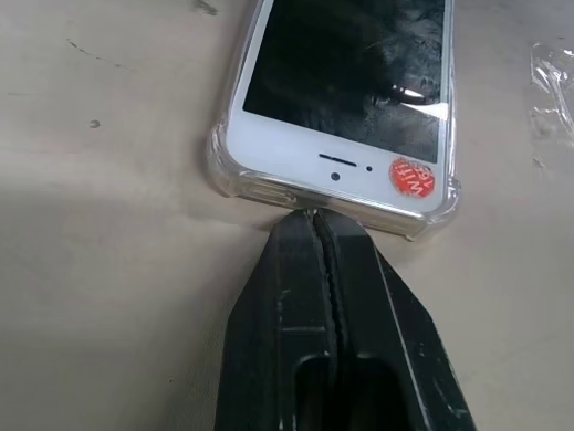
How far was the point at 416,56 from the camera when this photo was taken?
12.2cm

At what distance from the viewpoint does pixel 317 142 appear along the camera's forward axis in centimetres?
10.3

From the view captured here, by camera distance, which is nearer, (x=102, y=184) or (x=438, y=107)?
(x=102, y=184)

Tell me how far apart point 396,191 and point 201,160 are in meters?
0.04

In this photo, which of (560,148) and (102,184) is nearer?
(102,184)

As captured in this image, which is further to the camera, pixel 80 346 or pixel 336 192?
pixel 336 192

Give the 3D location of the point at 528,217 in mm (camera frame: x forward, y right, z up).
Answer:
(113, 61, 0)

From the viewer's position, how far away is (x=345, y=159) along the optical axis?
0.337 ft

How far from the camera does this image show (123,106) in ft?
0.33

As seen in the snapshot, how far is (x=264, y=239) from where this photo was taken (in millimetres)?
95

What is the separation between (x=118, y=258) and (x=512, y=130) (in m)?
0.11

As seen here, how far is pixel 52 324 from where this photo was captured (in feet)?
0.25

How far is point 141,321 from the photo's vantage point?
3.18 inches

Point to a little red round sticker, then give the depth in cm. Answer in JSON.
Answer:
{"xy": [413, 178], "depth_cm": 10.5}

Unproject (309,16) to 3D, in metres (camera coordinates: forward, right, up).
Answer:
(0.120, 0.006, 0.055)

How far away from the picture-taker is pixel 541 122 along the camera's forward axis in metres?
0.13

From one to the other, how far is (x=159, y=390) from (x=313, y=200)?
5.0 centimetres

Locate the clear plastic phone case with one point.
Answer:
(220, 168)

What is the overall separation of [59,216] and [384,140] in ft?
0.25
